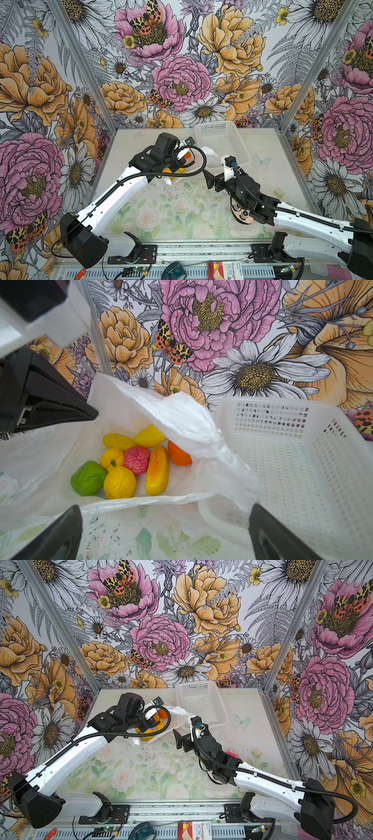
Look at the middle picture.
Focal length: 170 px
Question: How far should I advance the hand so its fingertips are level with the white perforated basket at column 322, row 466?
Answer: About 22.2 centimeters.

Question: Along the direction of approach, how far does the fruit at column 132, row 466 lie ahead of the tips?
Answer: About 25.7 centimeters.

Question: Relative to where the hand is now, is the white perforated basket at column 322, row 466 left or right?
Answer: Right.

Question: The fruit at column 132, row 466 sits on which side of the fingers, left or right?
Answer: Left.

